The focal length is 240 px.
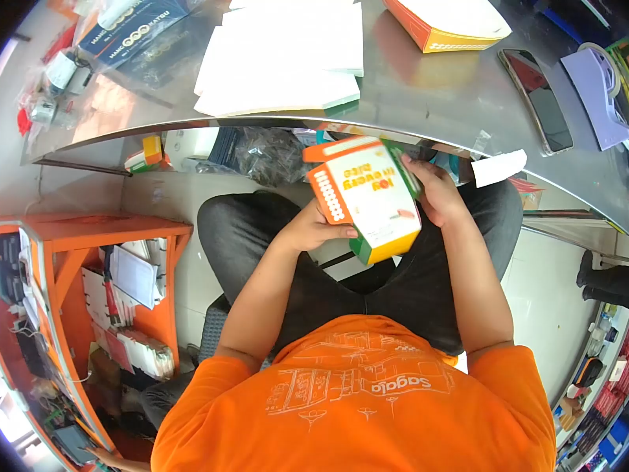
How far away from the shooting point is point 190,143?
2.769 ft

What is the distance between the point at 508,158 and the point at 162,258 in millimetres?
1215

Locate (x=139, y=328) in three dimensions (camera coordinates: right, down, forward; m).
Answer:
(-1.013, 0.527, 1.037)

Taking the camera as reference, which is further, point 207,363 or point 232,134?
point 232,134

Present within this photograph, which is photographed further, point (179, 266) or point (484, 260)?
point (179, 266)

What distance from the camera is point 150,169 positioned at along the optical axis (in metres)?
1.113

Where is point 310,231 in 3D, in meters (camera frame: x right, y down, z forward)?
(-0.007, -0.007, 0.389)

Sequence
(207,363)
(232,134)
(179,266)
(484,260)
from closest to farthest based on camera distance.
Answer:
1. (484,260)
2. (207,363)
3. (232,134)
4. (179,266)

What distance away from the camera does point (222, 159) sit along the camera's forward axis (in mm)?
912

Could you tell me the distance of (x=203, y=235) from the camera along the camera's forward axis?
0.502m

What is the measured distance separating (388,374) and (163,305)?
1.120 meters

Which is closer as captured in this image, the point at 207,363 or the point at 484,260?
the point at 484,260

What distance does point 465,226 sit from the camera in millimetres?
323

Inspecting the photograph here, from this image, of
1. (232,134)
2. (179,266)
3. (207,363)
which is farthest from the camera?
(179,266)

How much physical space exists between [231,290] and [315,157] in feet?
1.081

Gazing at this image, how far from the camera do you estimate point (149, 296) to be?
33.08 inches

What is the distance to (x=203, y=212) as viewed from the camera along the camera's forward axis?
50.5cm

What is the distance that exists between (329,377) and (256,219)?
0.669 metres

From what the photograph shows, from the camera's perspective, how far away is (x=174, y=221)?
120.0 centimetres

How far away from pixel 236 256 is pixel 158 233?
0.982m

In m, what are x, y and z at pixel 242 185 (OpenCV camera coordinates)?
(-0.401, -0.282, 1.275)

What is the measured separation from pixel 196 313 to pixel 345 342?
1.156m

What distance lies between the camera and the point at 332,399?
0.229 meters
